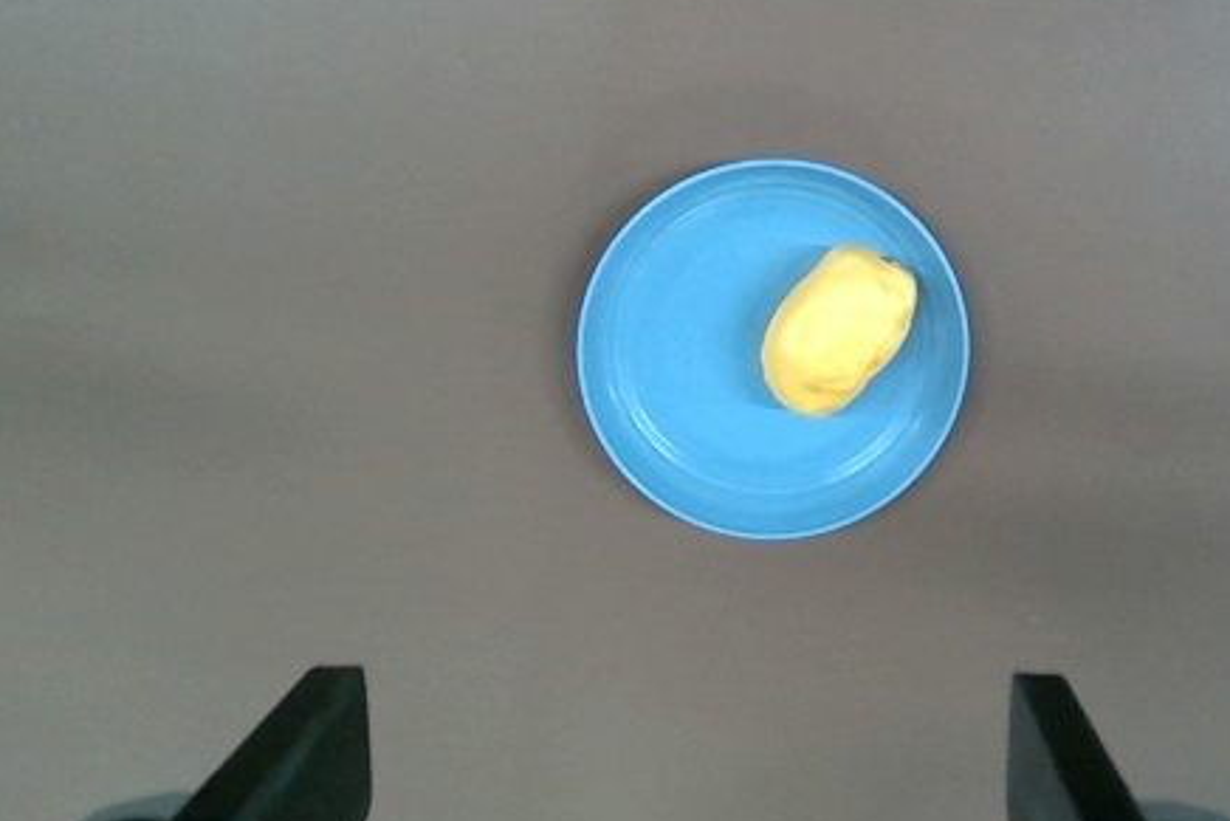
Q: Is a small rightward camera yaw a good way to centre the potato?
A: yes
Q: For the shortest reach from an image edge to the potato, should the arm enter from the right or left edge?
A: right
